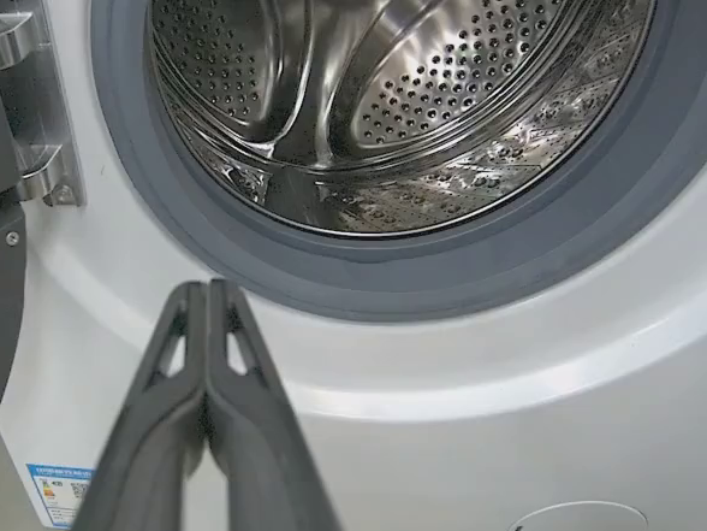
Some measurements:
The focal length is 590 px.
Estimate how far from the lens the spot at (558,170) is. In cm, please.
About 44.8 centimetres
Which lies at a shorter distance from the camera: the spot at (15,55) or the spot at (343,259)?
The spot at (15,55)
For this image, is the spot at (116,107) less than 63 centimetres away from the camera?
Yes
